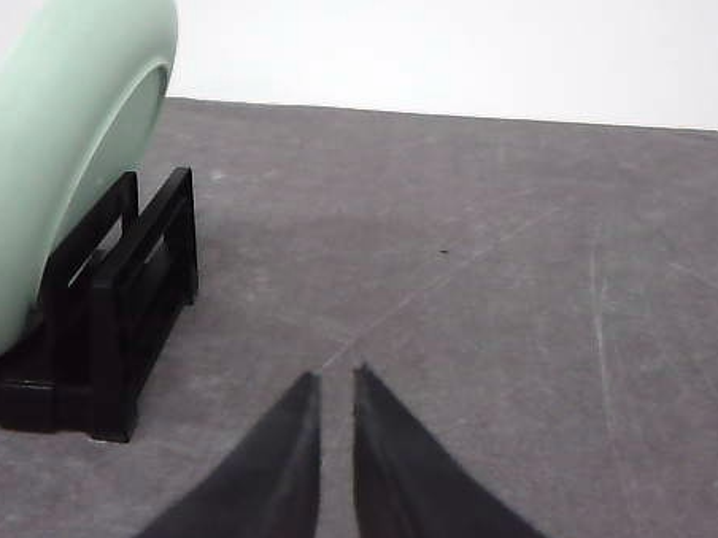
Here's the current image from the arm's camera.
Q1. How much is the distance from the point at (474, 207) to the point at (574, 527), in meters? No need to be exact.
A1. 0.28

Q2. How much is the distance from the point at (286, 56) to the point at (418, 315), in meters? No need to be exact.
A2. 0.39

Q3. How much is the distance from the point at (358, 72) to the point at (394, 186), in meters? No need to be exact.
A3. 0.20

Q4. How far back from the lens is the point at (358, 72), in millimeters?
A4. 700

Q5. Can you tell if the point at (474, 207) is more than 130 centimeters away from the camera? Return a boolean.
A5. false

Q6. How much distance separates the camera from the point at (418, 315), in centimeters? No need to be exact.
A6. 40

